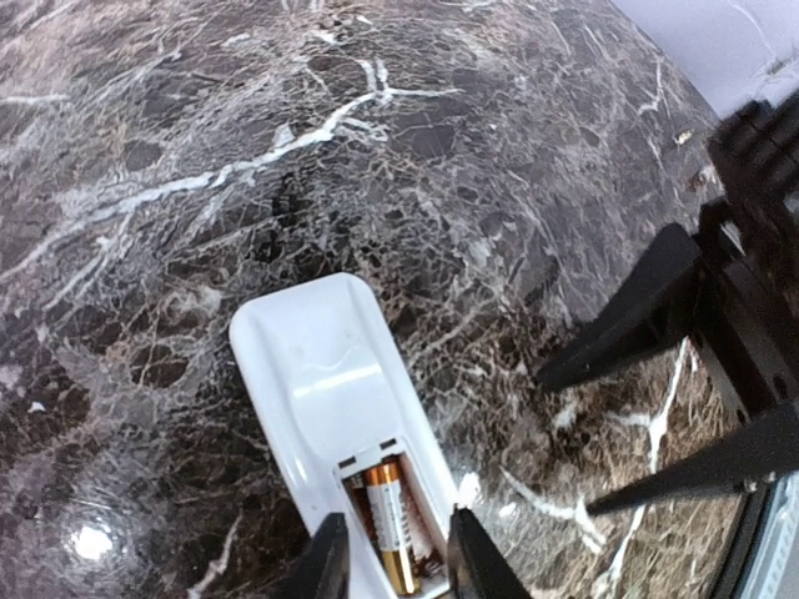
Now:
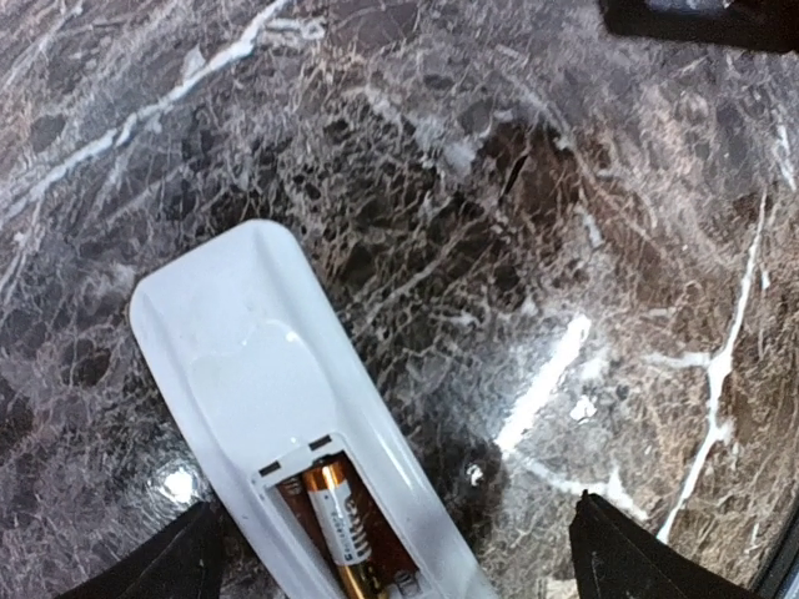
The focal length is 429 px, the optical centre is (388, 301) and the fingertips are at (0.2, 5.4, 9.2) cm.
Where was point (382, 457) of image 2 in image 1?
[430, 461]
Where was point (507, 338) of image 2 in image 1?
[506, 389]
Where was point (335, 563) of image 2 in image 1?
[380, 549]
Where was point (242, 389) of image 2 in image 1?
[331, 398]
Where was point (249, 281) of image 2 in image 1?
[347, 316]
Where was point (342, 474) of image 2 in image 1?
[396, 474]
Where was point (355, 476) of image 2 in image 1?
[406, 476]
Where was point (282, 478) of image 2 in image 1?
[354, 472]
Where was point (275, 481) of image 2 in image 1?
[348, 473]
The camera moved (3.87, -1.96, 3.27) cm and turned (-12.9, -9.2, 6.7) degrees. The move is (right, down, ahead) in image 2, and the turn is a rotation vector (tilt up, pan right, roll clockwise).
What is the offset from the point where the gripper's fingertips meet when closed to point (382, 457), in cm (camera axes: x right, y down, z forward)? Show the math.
Same point in image 1: (430, 461)
Lens distortion: small
Without the rotation = (430, 461) rotated by (12.9, 9.2, -6.7) degrees = (510, 351)
Shift in x = 510 - 382 = 128 px
Pixels from centre = 510 - 388 = 122 px
Depth = (focal length * move right - pixels from centre * move ahead) / shift = (429 * 3.87 - 122 * 3.27) / 128 = (1660.23 - 398.94) / 128 = 1261.29 / 128 = 9.9 cm
Right of the camera = (x - centre x) * depth / focal length = (382 - 388) * 9.9 / 429 = -0.1 cm
Down from the camera = (y - centre y) * depth / focal length = (457 - 301) * 9.9 / 429 = 3.6 cm
From the fingertips = (right, down, depth) - fingertips = (-0.1, 3.6, 9.9) - (0.2, 5.4, 9.2) = (-0.3, -1.8, 0.7) cm
Between the fingers? maybe
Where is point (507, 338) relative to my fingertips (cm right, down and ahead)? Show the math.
Same point in image 1: (506, 389)
Lens distortion: small
Without the rotation = (506, 389) rotated by (12.9, 9.2, -6.7) degrees = (586, 274)
Shift in x = 586 - 507 = 79 px
Pixels from centre = 586 - 388 = 198 px
Depth = (focal length * move right - pixels from centre * move ahead) / shift = (429 * 3.87 - 198 * 3.27) / 79 = (1660.23 - 647.46) / 79 = 1012.77 / 79 = 12.8 cm
Right of the camera = (x - centre x) * depth / focal length = (507 - 388) * 12.8 / 429 = 3.6 cm
Down from the camera = (y - centre y) * depth / focal length = (338 - 301) * 12.8 / 429 = 1.1 cm
From the fingertips = (right, down, depth) - fingertips = (3.6, 1.1, 12.8) - (0.2, 5.4, 9.2) = (3.4, -4.3, 3.6) cm
Between the fingers? no
